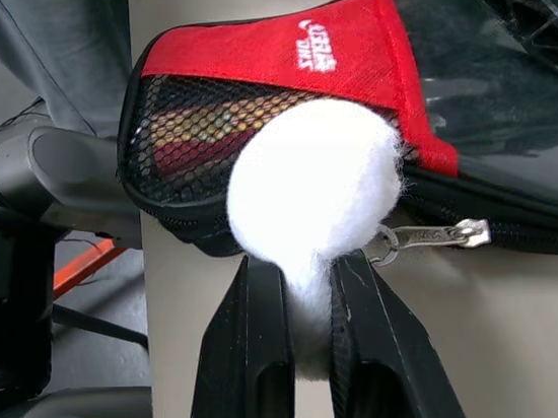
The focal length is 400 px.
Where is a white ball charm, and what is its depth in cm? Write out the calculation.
Position in the image: (315, 190)
Edges: (227, 199), (354, 250)
Size in pixels = √((354 - 227)² + (250 - 199)²) = 137 px
Physical size ≈ 2.8 cm
Depth = focal length × physical size / size in pixels = 400 × 2.8 / 137 = 8.2 cm
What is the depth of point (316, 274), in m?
0.075
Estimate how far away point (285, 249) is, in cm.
7.8
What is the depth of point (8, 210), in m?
0.354
